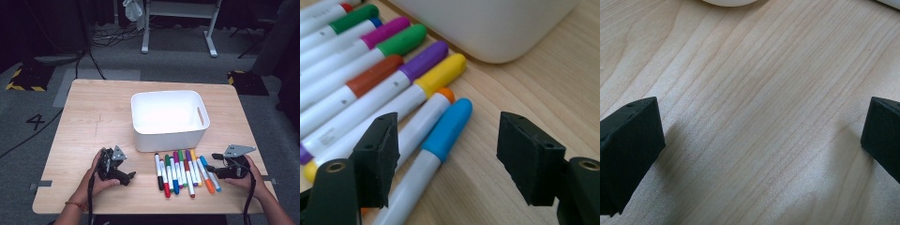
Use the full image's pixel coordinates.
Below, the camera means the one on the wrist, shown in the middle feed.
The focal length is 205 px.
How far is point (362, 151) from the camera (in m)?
0.07
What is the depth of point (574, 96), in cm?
16.1
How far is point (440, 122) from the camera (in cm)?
13.5
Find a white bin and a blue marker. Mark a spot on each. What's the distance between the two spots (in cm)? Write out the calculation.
White bin: pixel (494, 28), depth: about 13.2 cm
Blue marker: pixel (439, 141), depth: about 12.7 cm
Gap in the image plane: about 8.1 cm
Depth gap = 13.2 - 12.7 = 0.5 cm
Total distance = sqrt(gap in the image plane^2 + depth gap^2) = sqrt(8.1^2 + 0.5^2) = 8.1 cm
